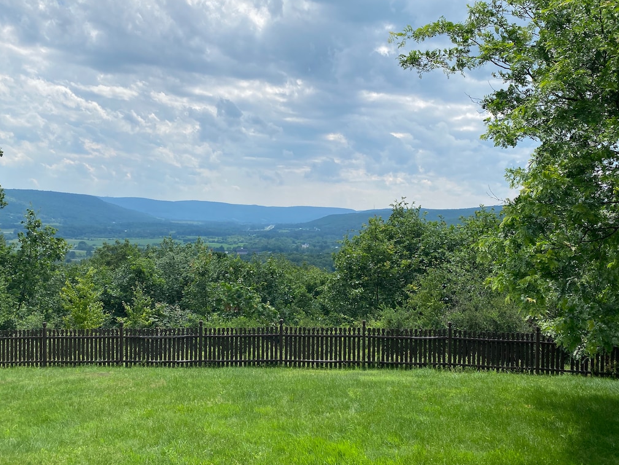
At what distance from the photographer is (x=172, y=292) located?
2940 cm

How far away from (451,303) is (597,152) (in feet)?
49.8

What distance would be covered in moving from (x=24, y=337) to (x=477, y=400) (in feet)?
45.3

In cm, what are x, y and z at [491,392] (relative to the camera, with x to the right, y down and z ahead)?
(385, 339, 1009)

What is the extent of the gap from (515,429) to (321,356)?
7.71 metres

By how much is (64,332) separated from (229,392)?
304 inches

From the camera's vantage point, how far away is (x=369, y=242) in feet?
91.5

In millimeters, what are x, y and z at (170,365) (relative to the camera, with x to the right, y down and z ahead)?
(-4477, 4268, 14803)

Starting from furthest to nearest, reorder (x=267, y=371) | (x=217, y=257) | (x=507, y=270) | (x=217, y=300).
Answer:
(x=217, y=257)
(x=217, y=300)
(x=267, y=371)
(x=507, y=270)

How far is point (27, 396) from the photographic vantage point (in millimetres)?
10335

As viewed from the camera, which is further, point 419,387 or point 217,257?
point 217,257

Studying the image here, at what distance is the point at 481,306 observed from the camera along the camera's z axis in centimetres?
1598

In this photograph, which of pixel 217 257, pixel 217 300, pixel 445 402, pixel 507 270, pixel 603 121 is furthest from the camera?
pixel 217 257

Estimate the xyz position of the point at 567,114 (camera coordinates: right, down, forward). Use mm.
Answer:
(3326, -1527, 6064)

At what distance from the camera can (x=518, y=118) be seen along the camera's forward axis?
21.4ft

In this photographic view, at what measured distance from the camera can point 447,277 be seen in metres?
22.4

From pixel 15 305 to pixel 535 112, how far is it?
1135 inches

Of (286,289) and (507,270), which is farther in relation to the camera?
(286,289)

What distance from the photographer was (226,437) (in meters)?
7.43

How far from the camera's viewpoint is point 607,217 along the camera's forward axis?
20.6 feet

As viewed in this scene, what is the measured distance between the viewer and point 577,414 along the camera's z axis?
832cm

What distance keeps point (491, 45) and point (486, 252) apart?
12.3ft

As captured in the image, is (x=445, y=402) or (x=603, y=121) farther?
(x=445, y=402)
